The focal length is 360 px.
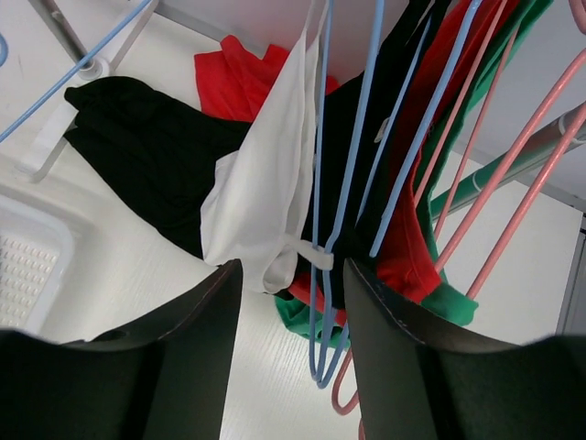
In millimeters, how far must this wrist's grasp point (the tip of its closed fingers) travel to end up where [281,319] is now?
381

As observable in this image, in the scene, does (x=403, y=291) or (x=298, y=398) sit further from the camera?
(x=298, y=398)

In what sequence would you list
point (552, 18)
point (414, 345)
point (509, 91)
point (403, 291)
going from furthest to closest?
point (509, 91), point (552, 18), point (403, 291), point (414, 345)

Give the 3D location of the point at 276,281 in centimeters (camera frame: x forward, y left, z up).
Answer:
(35.7, 1.8, -5.7)

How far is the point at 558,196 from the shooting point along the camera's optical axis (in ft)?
2.035

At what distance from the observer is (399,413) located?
71mm

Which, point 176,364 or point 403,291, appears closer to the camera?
point 176,364

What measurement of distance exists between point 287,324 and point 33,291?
1.135 ft

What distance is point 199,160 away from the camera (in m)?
0.529

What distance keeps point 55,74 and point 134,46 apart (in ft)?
0.416

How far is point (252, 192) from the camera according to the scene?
1.369ft

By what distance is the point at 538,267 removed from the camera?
22.97 inches

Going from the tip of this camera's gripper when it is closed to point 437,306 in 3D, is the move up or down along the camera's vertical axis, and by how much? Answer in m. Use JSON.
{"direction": "down", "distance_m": 0.025}

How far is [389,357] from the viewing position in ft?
0.250

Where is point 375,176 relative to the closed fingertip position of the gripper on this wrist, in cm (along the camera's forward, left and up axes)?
(10.7, -6.0, 5.2)

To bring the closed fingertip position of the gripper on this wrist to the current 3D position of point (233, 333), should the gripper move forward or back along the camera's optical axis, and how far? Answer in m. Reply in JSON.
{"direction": "back", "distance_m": 0.018}

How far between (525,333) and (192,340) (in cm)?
63.1

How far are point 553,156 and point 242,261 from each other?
30.7 centimetres

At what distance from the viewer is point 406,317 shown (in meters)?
0.086

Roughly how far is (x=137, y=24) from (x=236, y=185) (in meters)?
0.350

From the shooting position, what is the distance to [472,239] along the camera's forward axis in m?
0.576

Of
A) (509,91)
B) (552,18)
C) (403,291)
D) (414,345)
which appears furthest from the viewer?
(509,91)

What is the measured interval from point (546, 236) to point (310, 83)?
51.2cm

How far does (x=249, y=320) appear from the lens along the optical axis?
0.506m

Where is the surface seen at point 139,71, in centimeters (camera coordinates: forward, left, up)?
(56.4, 24.6, 24.3)

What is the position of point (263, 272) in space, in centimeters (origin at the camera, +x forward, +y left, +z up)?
(34.8, 3.0, -4.7)
